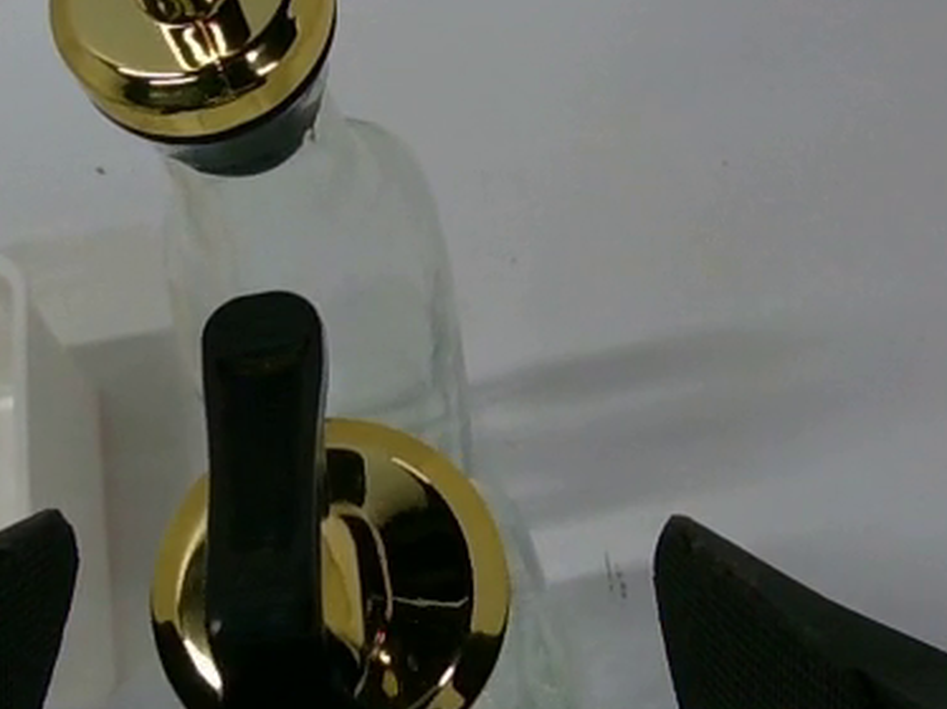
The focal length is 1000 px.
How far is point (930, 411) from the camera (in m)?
0.355
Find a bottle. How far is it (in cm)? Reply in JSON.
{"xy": [322, 606], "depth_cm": 6.6}
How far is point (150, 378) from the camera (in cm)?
38.7
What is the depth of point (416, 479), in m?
0.099
